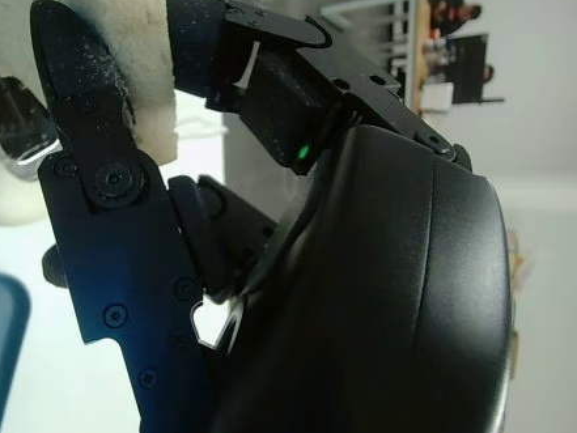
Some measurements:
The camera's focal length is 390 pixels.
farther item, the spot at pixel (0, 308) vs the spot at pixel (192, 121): The spot at pixel (192, 121)
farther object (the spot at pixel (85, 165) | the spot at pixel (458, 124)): The spot at pixel (458, 124)
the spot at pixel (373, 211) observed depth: 6.6 cm
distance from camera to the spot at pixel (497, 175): 368.5 cm
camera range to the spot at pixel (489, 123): 366.0 cm
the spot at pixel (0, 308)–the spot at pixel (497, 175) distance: 396.8 cm
